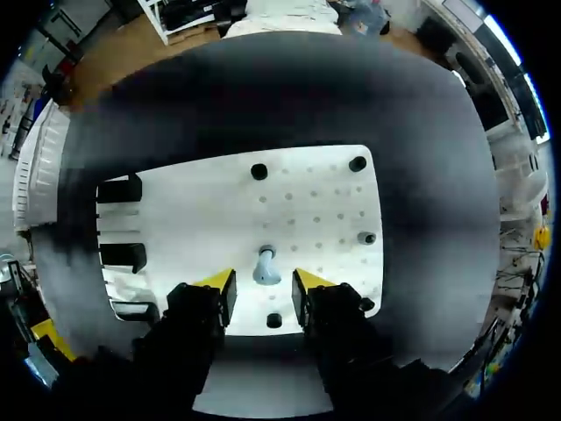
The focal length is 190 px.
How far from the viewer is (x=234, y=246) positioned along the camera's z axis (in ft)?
0.465

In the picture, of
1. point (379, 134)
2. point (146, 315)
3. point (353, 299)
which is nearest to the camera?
point (353, 299)

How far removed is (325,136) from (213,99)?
11.7cm

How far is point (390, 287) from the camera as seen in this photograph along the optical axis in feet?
0.459

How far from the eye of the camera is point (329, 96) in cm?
15.7

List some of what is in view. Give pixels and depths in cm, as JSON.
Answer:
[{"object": "earbud", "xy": [265, 266], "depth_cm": 11.0}, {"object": "white board", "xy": [307, 202], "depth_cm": 14.3}]

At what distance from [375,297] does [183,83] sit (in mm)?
302

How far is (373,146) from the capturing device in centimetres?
15.1

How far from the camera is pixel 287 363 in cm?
13.5

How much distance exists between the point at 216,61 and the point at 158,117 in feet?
0.313

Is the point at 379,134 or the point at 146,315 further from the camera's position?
the point at 379,134

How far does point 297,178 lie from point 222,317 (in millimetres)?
112

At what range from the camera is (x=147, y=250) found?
0.469 ft

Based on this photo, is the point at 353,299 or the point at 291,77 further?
the point at 291,77

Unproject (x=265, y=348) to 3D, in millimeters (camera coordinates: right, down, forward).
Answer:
(-5, 137, 138)

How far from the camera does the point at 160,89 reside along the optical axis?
166 mm

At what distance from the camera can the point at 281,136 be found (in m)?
0.154

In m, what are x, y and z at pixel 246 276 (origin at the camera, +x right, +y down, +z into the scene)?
(-0.019, 0.057, 0.139)
